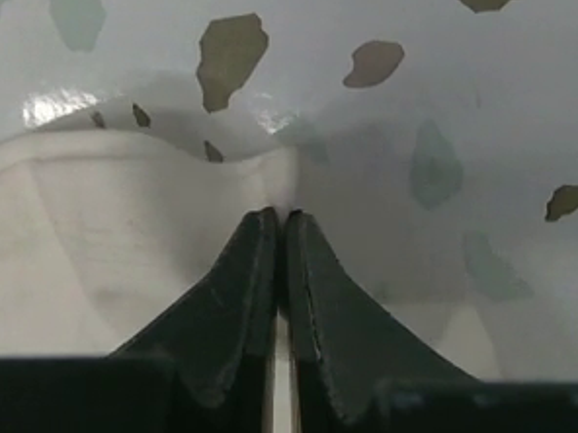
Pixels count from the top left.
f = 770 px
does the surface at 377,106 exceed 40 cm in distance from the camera No
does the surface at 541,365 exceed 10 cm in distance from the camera Yes
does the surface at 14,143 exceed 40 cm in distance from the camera No
